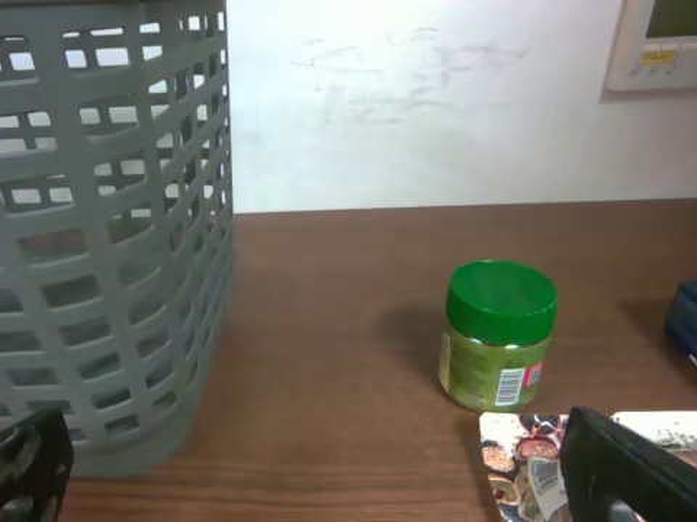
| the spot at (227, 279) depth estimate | 0.377 m |
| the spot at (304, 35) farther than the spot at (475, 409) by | 0.202 m |
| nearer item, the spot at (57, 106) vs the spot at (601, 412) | the spot at (57, 106) |
